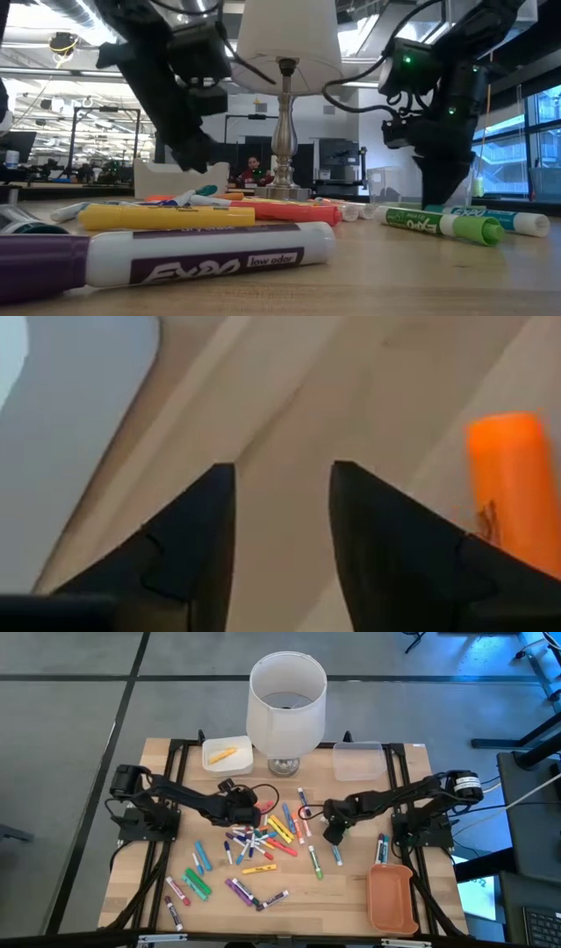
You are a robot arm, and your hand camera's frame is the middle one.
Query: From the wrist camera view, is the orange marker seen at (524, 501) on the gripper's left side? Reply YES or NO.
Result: NO
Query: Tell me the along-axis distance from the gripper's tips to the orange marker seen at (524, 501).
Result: In the gripper's forward direction, the gap from the tips to the orange marker seen at (524, 501) measures 1.4 cm.
